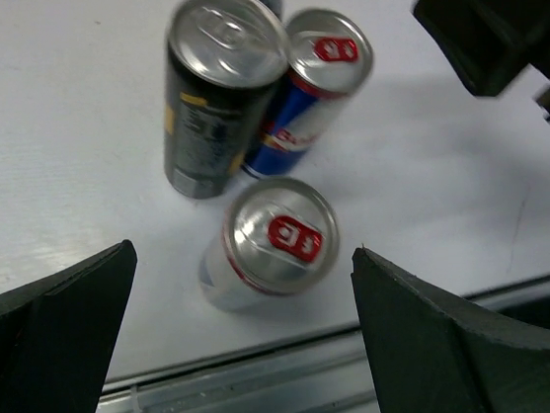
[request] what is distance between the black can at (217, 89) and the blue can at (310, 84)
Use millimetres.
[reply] I get 53 millimeters.
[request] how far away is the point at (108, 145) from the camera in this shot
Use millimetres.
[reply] 290 millimeters from the camera.
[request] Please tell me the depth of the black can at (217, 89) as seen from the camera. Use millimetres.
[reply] I'd estimate 169 millimeters.
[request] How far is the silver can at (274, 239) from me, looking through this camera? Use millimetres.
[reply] I'd say 163 millimeters.
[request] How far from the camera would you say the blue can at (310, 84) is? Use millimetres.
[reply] 198 millimeters, roughly.
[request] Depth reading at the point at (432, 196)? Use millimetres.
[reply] 362 millimeters or so.
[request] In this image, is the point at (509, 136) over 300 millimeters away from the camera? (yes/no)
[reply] yes
